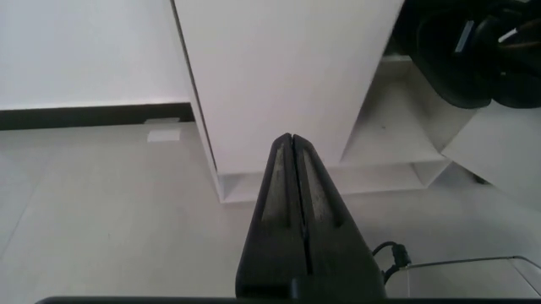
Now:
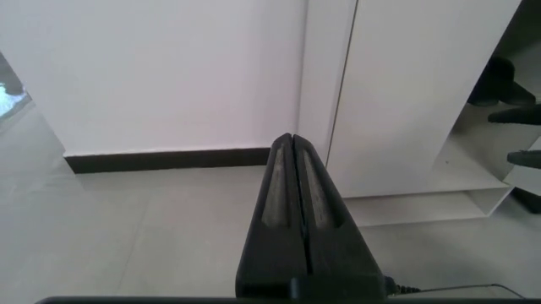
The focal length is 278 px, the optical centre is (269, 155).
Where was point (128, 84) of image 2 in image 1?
[25, 67]
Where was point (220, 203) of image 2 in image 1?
[136, 191]
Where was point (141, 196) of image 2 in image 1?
[56, 183]
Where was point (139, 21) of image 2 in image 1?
out of view
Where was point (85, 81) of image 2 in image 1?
out of view
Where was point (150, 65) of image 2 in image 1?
[44, 46]
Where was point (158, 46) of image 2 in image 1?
[45, 24]
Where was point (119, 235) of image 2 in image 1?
[25, 224]
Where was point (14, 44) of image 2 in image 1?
out of view
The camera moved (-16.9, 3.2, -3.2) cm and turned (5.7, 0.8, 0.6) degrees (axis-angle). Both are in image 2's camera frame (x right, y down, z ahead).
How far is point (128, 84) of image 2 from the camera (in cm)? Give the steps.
In image 1: (25, 67)
Lens distortion: small
With the camera's turn undone = (25, 67) rotated by (-5.7, -0.8, -0.6) degrees = (24, 98)
Shift in x = 24 - 128 = -104 px
Pixels from centre = 24 - 269 = -245 px
Depth = (focal length * move right - pixels from centre * move ahead) / shift = (278 * (-16.9) - (-245) * (-3.2)) / (-104) = (-4698.2 - 784) / (-104) = -5482.2 / (-104) = 52.7 cm
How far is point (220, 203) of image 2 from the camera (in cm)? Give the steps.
In image 1: (136, 191)
Lens distortion: small
With the camera's turn undone = (136, 191) rotated by (-5.7, -0.8, -0.6) degrees = (129, 221)
Shift in x = 129 - 220 = -91 px
Pixels from centre = 129 - 269 = -140 px
Depth = (focal length * move right - pixels from centre * move ahead) / shift = (278 * (-16.9) - (-140) * (-3.2)) / (-91) = (-4698.2 - 448) / (-91) = -5146.2 / (-91) = 56.6 cm
